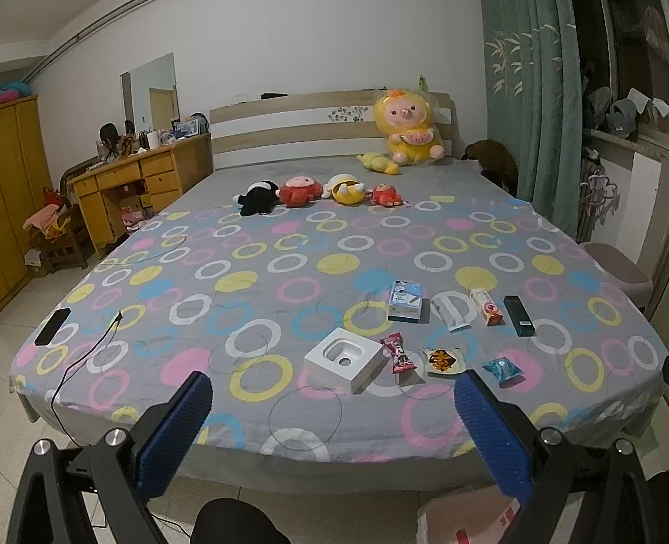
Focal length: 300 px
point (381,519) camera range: 577mm
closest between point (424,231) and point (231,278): Point (231,278)
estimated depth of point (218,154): 2101mm
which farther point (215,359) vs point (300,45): Point (300,45)
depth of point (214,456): 389mm
